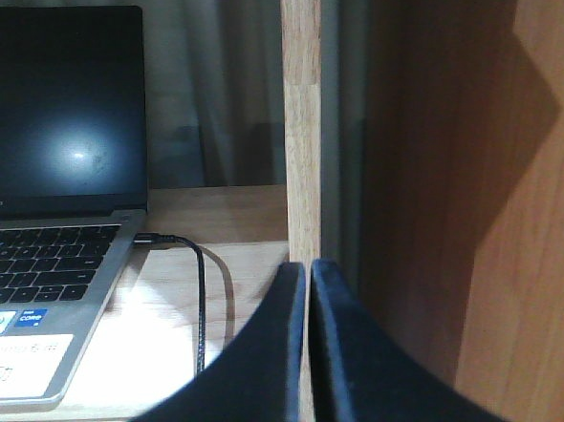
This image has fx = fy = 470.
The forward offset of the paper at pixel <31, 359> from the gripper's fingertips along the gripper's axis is 16 cm.
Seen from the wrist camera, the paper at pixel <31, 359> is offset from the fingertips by 18 cm left.
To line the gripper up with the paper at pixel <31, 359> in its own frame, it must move 16 cm down.
